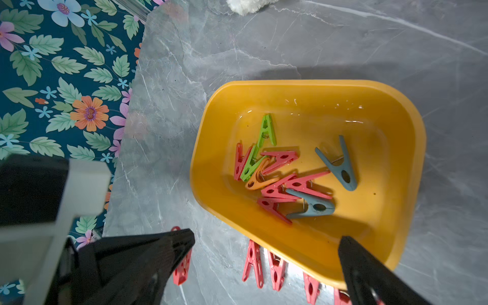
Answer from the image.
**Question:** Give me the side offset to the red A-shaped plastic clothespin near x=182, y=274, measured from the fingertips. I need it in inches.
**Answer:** Left 2.7 in.

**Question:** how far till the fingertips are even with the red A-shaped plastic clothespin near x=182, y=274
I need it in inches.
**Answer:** ~1.4 in.

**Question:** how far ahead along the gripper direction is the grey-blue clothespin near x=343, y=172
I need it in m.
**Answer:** ~0.100 m.

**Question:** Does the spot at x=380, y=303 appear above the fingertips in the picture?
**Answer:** No.

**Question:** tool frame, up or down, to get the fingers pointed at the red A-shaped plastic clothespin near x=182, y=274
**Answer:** Down.

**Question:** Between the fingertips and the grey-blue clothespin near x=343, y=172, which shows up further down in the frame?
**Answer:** The fingertips.

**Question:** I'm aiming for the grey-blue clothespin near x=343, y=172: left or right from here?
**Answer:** Right.

